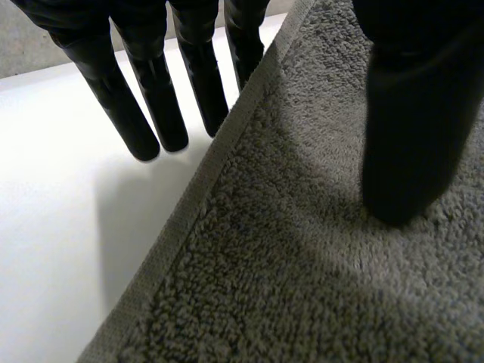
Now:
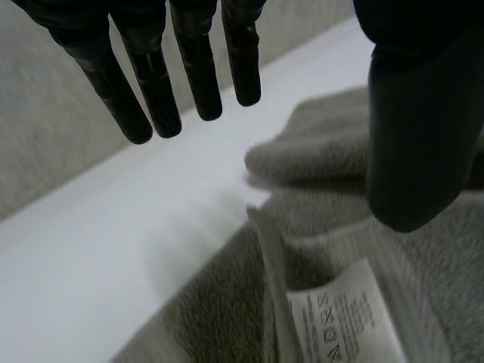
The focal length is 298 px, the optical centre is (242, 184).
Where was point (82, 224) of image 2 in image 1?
[12, 110]
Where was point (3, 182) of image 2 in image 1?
out of view
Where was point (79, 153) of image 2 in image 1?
[41, 46]
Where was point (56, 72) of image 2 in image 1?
out of view
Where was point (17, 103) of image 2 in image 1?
out of view
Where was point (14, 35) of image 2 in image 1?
out of view
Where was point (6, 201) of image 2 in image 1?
out of view
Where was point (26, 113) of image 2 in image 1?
out of view
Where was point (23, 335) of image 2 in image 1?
out of view
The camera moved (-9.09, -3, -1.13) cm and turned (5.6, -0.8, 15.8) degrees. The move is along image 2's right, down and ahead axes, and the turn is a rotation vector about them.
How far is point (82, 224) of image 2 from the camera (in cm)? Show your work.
In image 1: (12, 110)
Lens distortion: small
Corrected for the turn = (12, 110) rotated by (-5.6, 0.8, -15.8) degrees = (13, 204)
Shift in x = 13 - 82 = -69 px
Pixels from centre = 13 - 242 = -229 px
Depth = (focal length * move right - pixels from centre * move ahead) / shift = (298 * (-9.09) - (-229) * (-1.13)) / (-69) = (-2708.82 - 258.77) / (-69) = -2967.59 / (-69) = 43.0 cm
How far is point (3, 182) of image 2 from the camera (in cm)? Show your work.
In image 1: out of view, so can't triangulate
Estimated depth: about 52.0 cm
